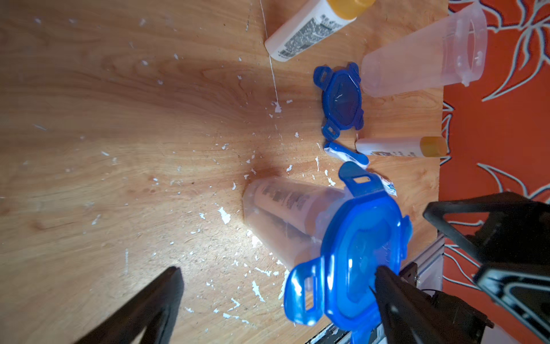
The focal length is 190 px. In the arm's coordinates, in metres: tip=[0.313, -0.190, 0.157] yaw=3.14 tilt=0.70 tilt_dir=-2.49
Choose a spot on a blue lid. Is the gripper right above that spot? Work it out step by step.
Blue lid: at (339, 84)
Where the gripper would land: (208, 209)
Gap right in the image ≈ 0.193 m
Gap up in the image ≈ 0.154 m
Image right, in the arm's axes = (cos(yaw), sin(yaw)) = (cos(3.14), sin(3.14)) = (-1.000, 0.002)
Image up, in the arm's axes = (-sin(yaw), cos(yaw)) = (-0.002, -1.000)
Move = gap right * image right + gap up * image up = 0.193 * (-1.000, 0.002) + 0.154 * (-0.002, -1.000) = (-0.193, -0.154) m
New position = tip + move = (0.313, -0.190) + (-0.193, -0.154) = (0.120, -0.344) m
Distance to move = sqrt((-0.193)^2 + (-0.154)^2) = 0.247 m
Lined up (within 0.02 m)? 0.247 >= 0.02, so no
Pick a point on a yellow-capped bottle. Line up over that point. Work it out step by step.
Yellow-capped bottle: at (321, 17)
Where the gripper would land: (208, 209)
Gap right in the image ≈ 0.074 m
Gap up in the image ≈ 0.163 m
Image right, in the arm's axes = (cos(yaw), sin(yaw)) = (cos(3.14), sin(3.14)) = (-1.000, 0.002)
Image up, in the arm's axes = (-sin(yaw), cos(yaw)) = (-0.002, -1.000)
Move = gap right * image right + gap up * image up = 0.074 * (-1.000, 0.002) + 0.163 * (-0.002, -1.000) = (-0.074, -0.163) m
New position = tip + move = (0.313, -0.190) + (-0.074, -0.163) = (0.239, -0.353) m
Distance to move = sqrt((-0.074)^2 + (-0.163)^2) = 0.179 m
Lined up before the move (within 0.02 m)? 0.179 >= 0.02, so no
